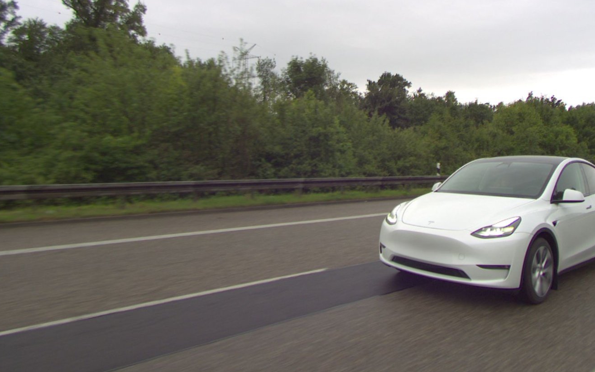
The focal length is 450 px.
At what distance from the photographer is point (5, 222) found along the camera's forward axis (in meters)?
9.92

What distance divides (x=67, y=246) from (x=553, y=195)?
740 cm

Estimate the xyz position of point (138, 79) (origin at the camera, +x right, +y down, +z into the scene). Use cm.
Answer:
(-545, -353, 1550)

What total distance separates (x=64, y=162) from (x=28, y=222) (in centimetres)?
454

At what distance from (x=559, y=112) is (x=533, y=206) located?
3987cm

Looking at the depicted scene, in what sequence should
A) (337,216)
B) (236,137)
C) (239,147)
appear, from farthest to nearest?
(239,147) > (236,137) > (337,216)

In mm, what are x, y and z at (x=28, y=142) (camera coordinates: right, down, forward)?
(-9024, -1444, 15427)

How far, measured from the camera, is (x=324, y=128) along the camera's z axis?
21.1 metres

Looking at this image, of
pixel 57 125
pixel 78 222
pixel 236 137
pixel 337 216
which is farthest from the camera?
pixel 236 137

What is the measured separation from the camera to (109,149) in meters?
15.2

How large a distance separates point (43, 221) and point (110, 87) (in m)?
8.23

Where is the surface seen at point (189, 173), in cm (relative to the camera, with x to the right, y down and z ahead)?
(-382, -45, 1619)

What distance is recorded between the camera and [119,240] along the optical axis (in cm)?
833

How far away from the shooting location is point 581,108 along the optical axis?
44.3m

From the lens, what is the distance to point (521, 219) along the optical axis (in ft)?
15.7

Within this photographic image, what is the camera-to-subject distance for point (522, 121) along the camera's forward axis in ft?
112

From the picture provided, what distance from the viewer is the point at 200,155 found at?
17883mm

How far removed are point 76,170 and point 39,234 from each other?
560cm

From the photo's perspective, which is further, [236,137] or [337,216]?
[236,137]

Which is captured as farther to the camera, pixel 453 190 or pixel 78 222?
pixel 78 222

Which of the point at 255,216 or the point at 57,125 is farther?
the point at 57,125

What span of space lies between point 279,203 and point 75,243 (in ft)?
23.6

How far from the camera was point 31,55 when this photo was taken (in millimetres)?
49992
